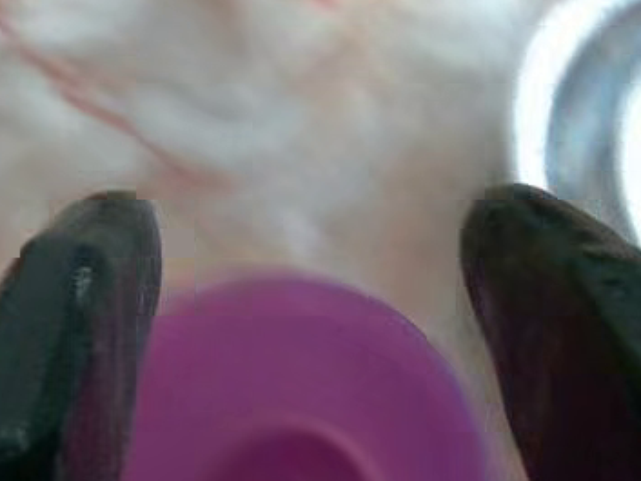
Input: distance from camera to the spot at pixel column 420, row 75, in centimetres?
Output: Around 25.6 centimetres
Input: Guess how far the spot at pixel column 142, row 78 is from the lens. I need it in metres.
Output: Around 0.259 metres
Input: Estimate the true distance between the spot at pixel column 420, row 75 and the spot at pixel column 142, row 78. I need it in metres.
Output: Around 0.099 metres
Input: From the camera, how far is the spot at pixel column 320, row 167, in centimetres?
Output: Around 24.2 centimetres
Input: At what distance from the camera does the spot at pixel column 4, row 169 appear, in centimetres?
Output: Around 24.5 centimetres
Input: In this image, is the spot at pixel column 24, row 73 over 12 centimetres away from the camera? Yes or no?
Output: Yes
